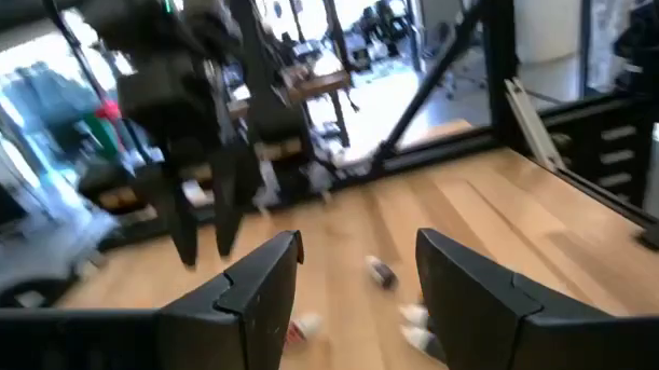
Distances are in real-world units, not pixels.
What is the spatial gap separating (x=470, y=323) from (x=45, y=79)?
16.500ft

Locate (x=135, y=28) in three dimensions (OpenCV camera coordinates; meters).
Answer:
(-0.145, -0.117, 0.258)

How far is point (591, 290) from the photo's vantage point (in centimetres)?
29.4

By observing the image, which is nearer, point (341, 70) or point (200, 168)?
point (200, 168)

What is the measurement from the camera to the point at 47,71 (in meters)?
3.773

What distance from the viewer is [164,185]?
0.841ft

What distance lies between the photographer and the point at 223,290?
0.218 feet

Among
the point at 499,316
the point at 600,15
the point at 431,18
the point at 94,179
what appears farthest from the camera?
the point at 431,18

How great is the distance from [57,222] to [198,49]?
4.189 metres

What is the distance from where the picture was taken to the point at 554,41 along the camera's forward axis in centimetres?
310.9

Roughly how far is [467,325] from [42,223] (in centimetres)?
452.4

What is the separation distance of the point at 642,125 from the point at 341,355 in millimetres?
598

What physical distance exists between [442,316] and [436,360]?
0.734 feet

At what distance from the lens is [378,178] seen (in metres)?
0.588

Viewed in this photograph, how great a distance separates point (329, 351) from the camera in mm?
310

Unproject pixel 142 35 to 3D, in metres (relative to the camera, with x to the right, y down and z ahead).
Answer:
(-0.142, -0.114, 0.262)

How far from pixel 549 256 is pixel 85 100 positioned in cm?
482.4

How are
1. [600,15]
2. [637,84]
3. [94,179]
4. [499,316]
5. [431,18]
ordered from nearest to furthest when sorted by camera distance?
1. [499,316]
2. [94,179]
3. [637,84]
4. [600,15]
5. [431,18]

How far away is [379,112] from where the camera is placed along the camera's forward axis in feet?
10.386

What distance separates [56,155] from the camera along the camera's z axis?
159.76 inches

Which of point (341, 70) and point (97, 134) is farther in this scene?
point (97, 134)

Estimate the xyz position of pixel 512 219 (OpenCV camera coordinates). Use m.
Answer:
(0.213, 0.040, 0.404)

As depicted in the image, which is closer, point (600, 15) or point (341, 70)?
point (341, 70)
